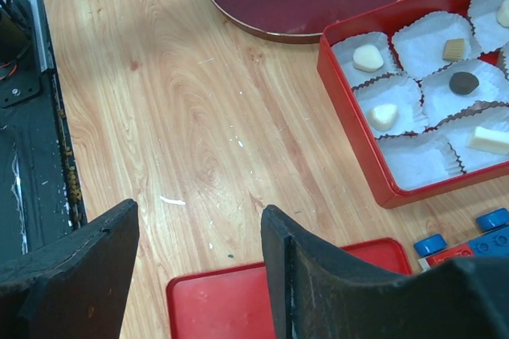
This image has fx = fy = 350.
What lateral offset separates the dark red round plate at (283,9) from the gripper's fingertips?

right 99 mm

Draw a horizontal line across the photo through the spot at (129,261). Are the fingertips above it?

yes

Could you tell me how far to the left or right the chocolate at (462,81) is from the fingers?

right 273 mm

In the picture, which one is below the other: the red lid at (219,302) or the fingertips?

the red lid at (219,302)

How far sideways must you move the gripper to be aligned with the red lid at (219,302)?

right 13 mm

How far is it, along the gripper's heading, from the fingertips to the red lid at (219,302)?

roughly 42 mm

